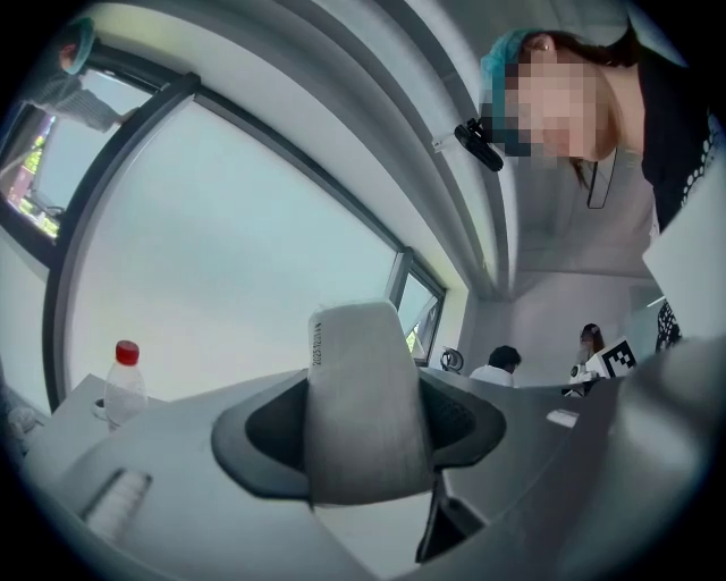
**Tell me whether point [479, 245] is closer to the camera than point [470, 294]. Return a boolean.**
True

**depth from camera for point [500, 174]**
650 mm

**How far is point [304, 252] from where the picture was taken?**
828 mm

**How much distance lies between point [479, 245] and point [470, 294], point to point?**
768 mm

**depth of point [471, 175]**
726 mm

